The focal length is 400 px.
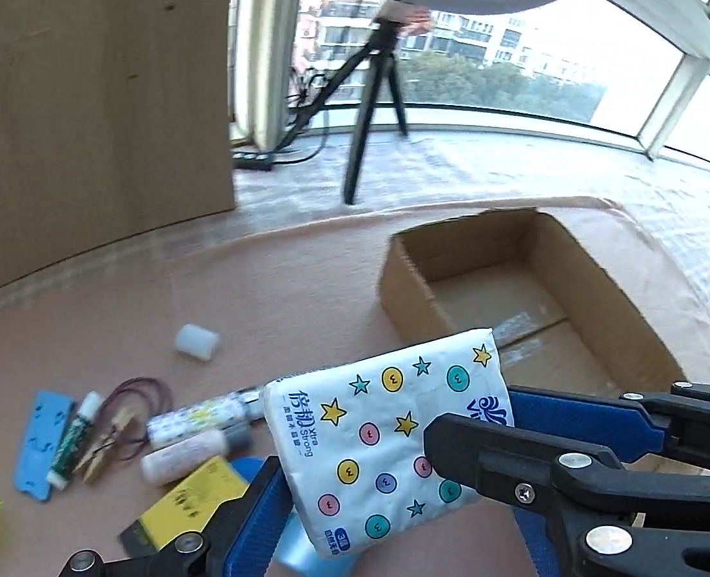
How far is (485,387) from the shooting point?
10.6 cm

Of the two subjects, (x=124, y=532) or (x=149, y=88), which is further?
(x=149, y=88)

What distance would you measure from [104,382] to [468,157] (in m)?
0.50

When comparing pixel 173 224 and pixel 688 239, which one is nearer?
pixel 173 224

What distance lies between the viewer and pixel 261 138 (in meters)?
0.45

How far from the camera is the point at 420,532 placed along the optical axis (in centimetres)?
20.4

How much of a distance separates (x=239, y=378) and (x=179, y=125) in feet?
0.74

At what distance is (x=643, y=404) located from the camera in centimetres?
8.6

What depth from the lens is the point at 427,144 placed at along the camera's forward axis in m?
0.53

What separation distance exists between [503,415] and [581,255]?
0.872ft

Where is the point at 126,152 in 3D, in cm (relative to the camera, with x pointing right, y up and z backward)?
(-20.5, 12.9, -29.9)

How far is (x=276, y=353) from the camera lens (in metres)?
0.28

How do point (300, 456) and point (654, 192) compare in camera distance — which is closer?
point (300, 456)

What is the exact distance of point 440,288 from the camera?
332 millimetres

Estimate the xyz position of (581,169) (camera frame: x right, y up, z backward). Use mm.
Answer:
(377, 221, -584)

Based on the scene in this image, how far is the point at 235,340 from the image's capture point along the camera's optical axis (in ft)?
0.93

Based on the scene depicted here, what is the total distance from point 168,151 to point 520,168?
1.512 ft

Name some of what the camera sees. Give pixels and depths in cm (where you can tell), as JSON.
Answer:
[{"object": "yellow packet", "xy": [196, 498], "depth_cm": 19.2}, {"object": "white tissue pack", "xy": [386, 443], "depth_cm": 9.6}, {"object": "green tube", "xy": [73, 440], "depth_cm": 20.2}, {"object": "blue card", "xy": [41, 443]}]
